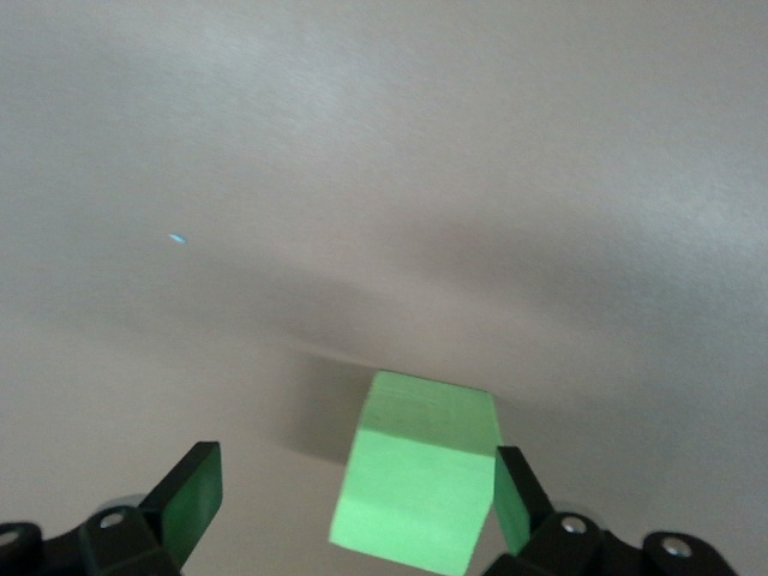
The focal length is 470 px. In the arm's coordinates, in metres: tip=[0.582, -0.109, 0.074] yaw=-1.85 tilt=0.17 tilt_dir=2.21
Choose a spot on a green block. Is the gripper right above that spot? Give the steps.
Green block: pixel (420, 473)
Spot straight below the gripper: (367, 437)
Offset right in the image ~ 0.021 m
Offset up in the image ~ -0.016 m
Image right, in the arm's axes = (cos(yaw), sin(yaw)) = (cos(-1.85), sin(-1.85)) = (-0.276, -0.961)
Image up, in the arm's axes = (-sin(yaw), cos(yaw)) = (0.961, -0.276)
Move = offset right * image right + offset up * image up = 0.021 * (-0.276, -0.961) + (-0.016) * (0.961, -0.276) = (-0.021, -0.016) m
Target = tip + move = (0.582, -0.109) + (-0.021, -0.016) = (0.561, -0.125) m
Length of the move = sqrt((-0.021)**2 + (-0.016)**2) = 0.026 m
Lined up (within 0.02 m)? 0.026 >= 0.02, so no
